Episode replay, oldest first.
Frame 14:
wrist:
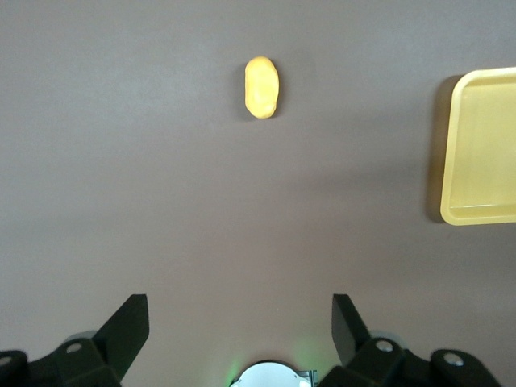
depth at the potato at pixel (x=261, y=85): 45.6 centimetres.
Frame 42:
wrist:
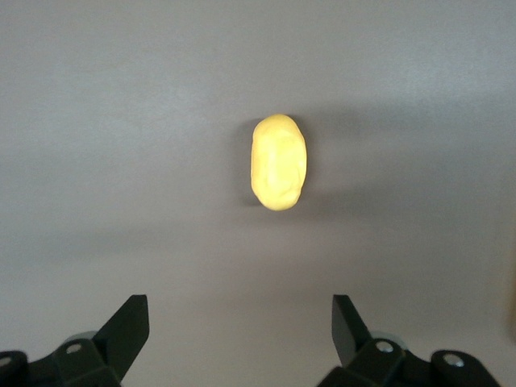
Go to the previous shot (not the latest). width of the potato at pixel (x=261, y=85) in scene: 5.2 centimetres.
